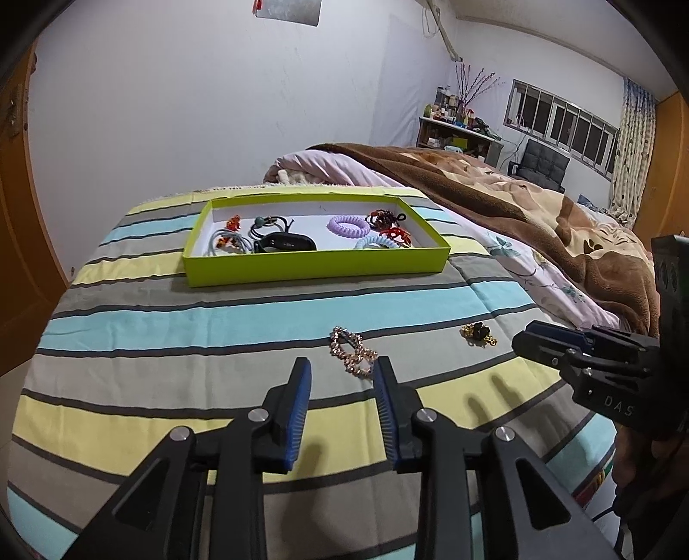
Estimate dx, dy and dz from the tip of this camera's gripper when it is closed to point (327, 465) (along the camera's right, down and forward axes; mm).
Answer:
(-8, 64, 0)

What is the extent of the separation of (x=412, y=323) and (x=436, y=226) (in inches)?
8.47

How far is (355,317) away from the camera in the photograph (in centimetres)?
22.5

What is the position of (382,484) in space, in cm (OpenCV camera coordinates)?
(2.4, 10.9, 12.3)

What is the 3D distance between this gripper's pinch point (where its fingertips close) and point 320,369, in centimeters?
5.7

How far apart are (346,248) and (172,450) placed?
27.1 cm

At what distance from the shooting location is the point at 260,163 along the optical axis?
126.6 centimetres

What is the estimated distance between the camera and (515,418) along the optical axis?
0.519 ft

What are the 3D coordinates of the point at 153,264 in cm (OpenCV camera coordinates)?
(-21.4, -3.6, 24.7)

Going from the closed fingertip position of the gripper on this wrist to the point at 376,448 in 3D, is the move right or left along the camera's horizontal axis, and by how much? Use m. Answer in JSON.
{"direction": "right", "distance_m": 0.022}

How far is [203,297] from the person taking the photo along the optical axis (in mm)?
219

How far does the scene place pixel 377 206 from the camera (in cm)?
37.9

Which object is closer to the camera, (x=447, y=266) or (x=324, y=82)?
(x=447, y=266)

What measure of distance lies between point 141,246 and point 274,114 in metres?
1.237

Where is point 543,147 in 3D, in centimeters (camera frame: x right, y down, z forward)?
(174.8, -127.9, 150.6)

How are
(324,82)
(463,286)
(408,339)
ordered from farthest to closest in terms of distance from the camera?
(324,82)
(463,286)
(408,339)

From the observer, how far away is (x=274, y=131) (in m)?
1.196

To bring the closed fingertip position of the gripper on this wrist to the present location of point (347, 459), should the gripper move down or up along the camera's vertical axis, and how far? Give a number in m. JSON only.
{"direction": "down", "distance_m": 0.062}

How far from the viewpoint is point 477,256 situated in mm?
327

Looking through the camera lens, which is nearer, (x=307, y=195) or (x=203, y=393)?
(x=203, y=393)

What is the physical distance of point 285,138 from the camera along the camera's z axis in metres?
1.269

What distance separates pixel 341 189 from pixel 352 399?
0.392 meters

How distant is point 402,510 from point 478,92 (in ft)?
9.581

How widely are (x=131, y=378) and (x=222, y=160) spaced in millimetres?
1273

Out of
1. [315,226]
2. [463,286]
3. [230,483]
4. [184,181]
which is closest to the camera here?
[230,483]

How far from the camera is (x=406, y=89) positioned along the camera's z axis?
1.620 metres

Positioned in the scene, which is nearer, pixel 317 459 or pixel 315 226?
pixel 317 459
